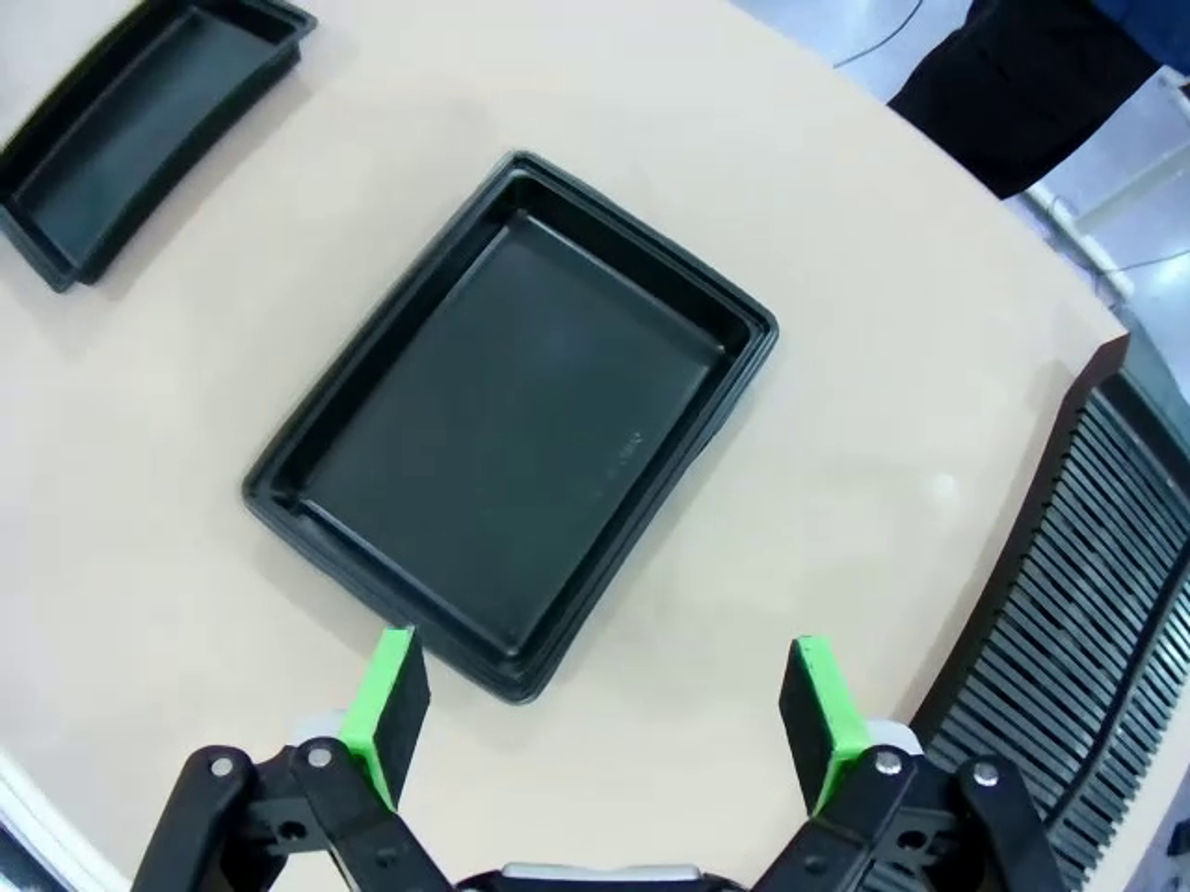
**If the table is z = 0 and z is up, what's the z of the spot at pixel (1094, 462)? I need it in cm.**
2.4

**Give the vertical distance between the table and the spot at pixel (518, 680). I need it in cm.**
2.7

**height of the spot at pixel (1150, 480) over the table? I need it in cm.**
2.4

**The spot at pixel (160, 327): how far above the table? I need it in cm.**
0.0

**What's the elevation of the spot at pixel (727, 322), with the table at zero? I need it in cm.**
1.9

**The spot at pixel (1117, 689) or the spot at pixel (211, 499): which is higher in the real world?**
spot at pixel (1117, 689)

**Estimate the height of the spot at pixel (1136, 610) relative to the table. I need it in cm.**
2.4

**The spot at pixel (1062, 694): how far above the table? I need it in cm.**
2.4

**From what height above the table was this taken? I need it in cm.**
27.6

